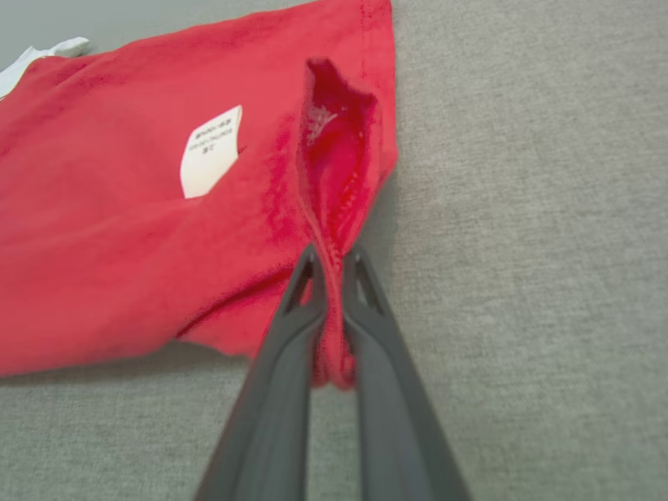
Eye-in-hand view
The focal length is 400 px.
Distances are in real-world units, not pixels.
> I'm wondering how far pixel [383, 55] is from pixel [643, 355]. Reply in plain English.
6.7 inches or so.
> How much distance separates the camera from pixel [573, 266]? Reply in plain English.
Estimated at 5.0 inches.
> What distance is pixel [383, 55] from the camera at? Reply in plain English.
It's 7.8 inches away.
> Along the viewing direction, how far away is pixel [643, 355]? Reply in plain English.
Approximately 4.3 inches.
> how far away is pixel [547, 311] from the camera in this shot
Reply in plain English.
Pixel [547, 311] sits about 4.8 inches away.
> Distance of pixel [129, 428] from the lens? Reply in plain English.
Close to 5.4 inches.
